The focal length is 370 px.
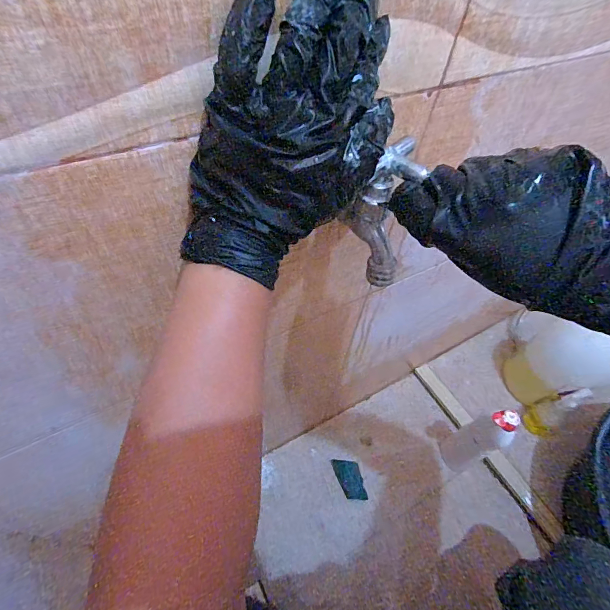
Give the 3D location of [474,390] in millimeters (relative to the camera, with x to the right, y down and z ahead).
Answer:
(403, 204, 869)

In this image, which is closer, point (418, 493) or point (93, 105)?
point (93, 105)

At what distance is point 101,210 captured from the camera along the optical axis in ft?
0.688

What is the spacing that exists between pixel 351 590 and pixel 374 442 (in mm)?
265

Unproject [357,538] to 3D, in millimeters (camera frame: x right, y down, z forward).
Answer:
(99, 443, 692)

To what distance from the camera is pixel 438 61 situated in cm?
25.4

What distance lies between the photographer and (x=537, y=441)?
80.2 centimetres

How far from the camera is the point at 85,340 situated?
274 mm

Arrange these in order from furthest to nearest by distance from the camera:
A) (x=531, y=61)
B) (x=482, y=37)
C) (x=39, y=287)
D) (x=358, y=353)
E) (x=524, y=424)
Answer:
(x=524, y=424)
(x=358, y=353)
(x=531, y=61)
(x=482, y=37)
(x=39, y=287)

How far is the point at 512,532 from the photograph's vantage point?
710mm

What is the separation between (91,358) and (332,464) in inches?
23.79

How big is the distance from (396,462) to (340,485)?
13.3cm

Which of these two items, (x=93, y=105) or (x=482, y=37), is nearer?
(x=93, y=105)

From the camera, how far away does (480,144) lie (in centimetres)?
35.2

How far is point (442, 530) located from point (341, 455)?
0.234m

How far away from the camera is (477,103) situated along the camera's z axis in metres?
0.307

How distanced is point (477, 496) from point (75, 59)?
0.895 m

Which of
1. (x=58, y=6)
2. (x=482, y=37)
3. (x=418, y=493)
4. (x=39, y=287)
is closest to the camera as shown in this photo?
(x=58, y=6)

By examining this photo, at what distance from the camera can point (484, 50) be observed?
0.265 m

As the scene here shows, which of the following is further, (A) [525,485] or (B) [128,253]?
(A) [525,485]

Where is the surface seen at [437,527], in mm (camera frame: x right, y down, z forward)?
(259, 435, 713)

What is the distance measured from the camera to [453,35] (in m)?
0.244

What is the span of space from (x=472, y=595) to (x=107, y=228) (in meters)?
0.820
